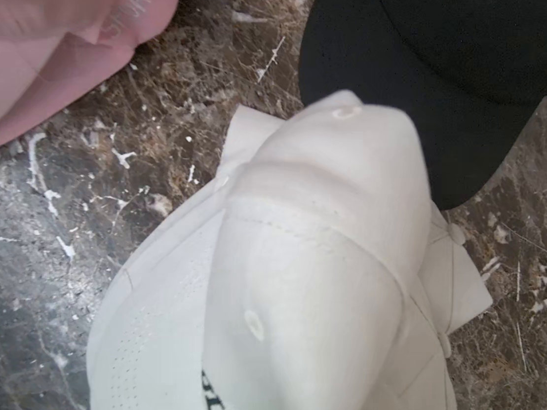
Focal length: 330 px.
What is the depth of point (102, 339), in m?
0.187
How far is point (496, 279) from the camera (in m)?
0.268
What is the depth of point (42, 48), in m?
0.155
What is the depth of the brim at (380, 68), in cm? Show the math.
Actual size: about 17.1 cm
Opposite edges: (311, 10), (497, 166)
Size in pixels = sqrt((497 - 311)^2 + (166 - 10)^2) = 243 px
Depth = focal length * actual size / size in pixels = 330 * 17.1 / 243 = 23.2 cm
